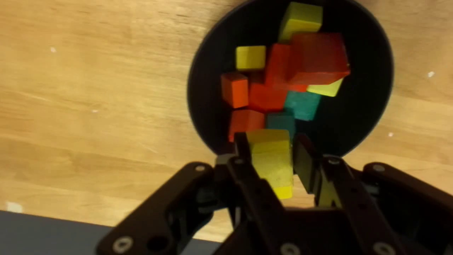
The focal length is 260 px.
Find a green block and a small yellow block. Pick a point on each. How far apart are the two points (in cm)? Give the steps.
Green block: at (303, 105), depth ≈ 25.8 cm
Small yellow block: at (250, 57), depth ≈ 23.6 cm
Offset in the image plane ≈ 6.8 cm
Depth offset = 25.8 - 23.6 = 2.2 cm
Total distance = √(offset in the image plane² + depth offset²) = √(6.8² + 2.2²) = 7.1 cm
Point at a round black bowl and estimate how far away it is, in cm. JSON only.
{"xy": [367, 91], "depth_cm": 23.5}
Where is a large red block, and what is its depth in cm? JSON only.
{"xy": [317, 56], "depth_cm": 20.5}
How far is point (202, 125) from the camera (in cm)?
23.7
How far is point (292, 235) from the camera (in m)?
0.072
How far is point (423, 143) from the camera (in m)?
0.315
